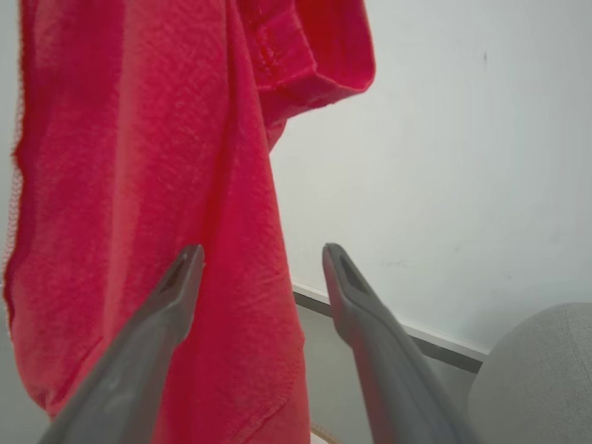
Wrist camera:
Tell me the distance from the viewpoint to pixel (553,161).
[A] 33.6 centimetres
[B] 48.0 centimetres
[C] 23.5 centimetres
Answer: B
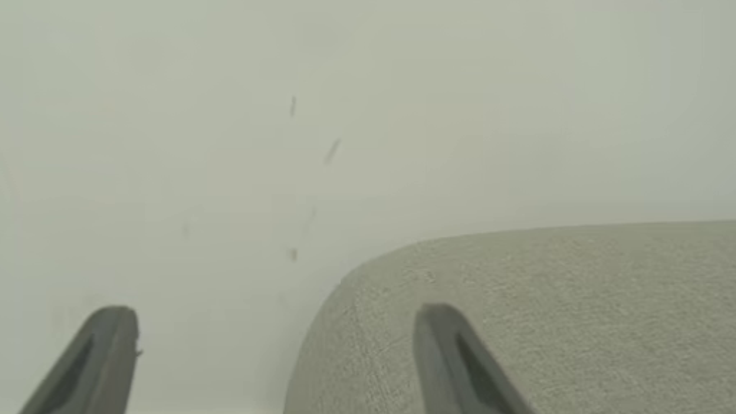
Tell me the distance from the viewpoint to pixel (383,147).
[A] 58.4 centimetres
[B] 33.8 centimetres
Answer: A
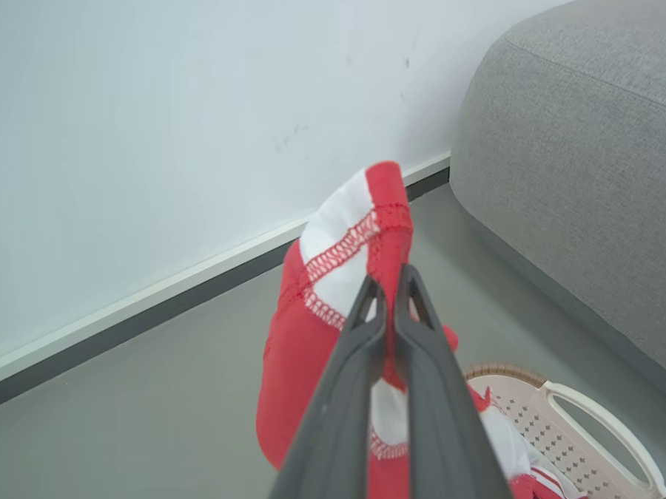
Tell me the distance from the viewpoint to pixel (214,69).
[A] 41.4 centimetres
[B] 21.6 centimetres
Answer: A
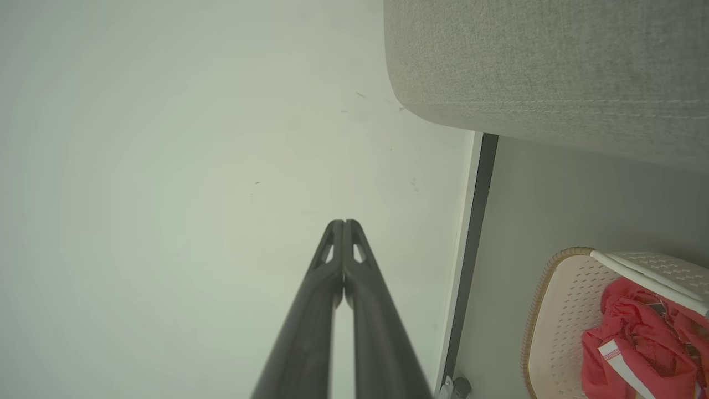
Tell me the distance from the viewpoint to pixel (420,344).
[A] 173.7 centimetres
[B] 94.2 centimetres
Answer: B
